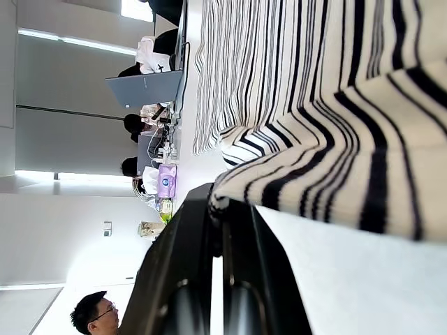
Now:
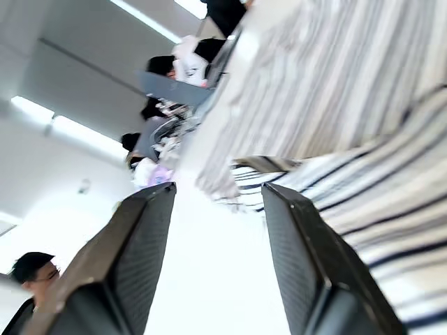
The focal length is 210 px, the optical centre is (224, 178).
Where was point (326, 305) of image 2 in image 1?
on the gripper
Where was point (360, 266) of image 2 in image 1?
on the gripper
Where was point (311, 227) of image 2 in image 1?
on the gripper
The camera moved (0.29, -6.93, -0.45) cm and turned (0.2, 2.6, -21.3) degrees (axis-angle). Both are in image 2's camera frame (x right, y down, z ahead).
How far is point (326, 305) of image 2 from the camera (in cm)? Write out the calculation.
Same point in image 1: it moves with the camera, so can't triangulate
Depth ~ 5.3 cm
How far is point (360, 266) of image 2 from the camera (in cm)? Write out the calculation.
Same point in image 1: it moves with the camera, so can't triangulate
Depth ~ 5.5 cm
